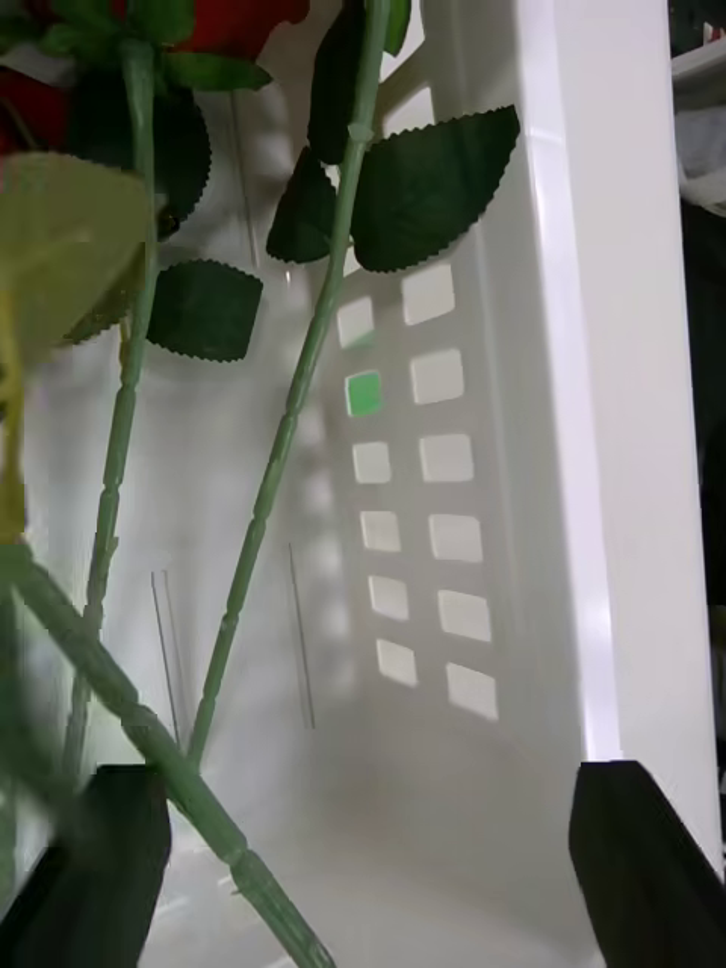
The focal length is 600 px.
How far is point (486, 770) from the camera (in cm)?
18.7
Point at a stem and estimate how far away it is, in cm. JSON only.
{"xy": [362, 129], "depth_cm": 14.9}
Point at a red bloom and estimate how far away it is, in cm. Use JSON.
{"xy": [230, 27], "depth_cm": 15.9}
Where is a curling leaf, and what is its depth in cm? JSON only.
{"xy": [407, 200], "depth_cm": 16.4}
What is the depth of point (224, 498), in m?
0.210
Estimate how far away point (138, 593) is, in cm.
19.6
